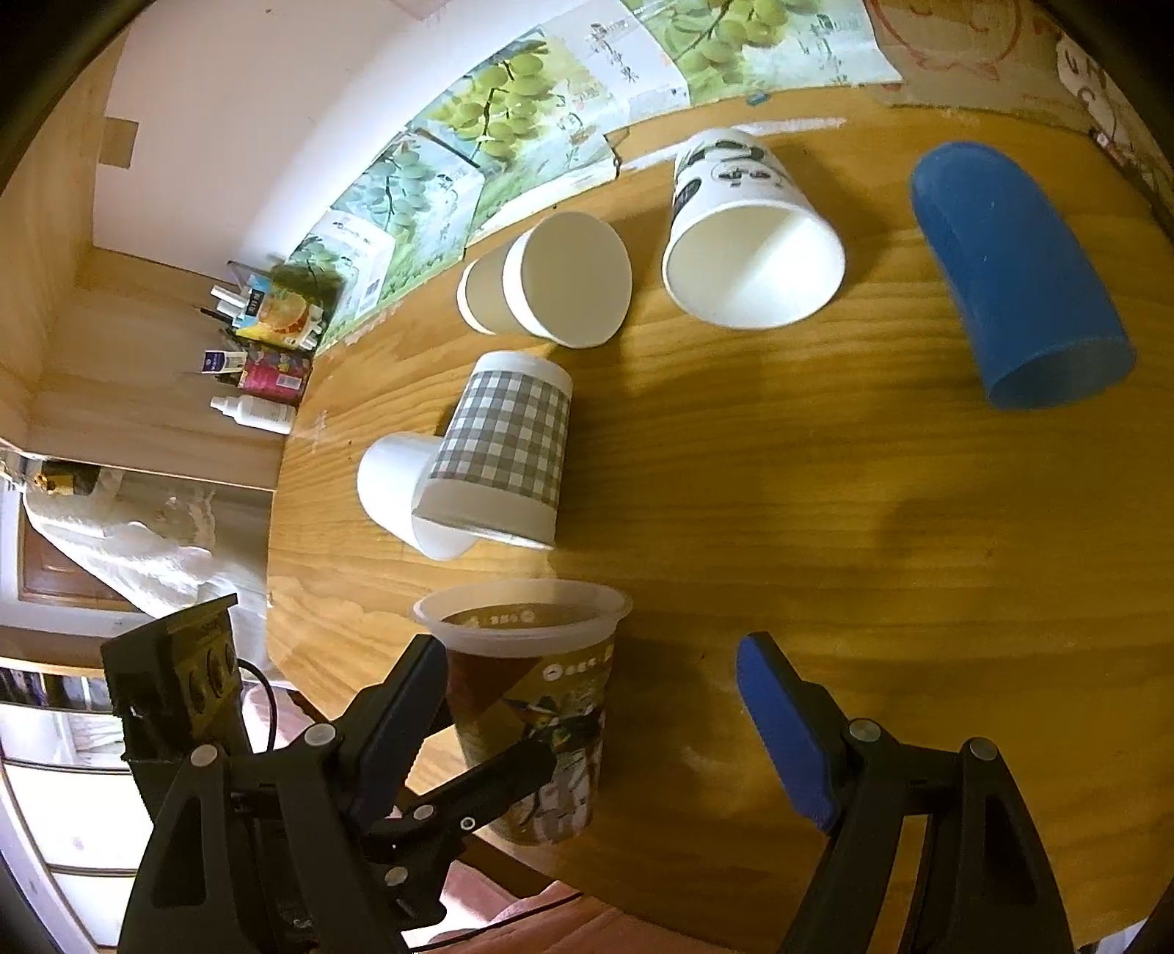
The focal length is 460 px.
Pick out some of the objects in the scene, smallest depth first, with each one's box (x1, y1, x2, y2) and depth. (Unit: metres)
1. brown printed plastic cup: [413, 579, 631, 845]; 0.139 m
2. white paper cup: [662, 129, 845, 329]; 0.149 m
3. gray checkered paper cup: [413, 352, 572, 549]; 0.186 m
4. white paper cup: [457, 212, 632, 349]; 0.192 m
5. white paper cup: [357, 433, 475, 561]; 0.239 m
6. white plastic bottle: [211, 396, 296, 434]; 0.476 m

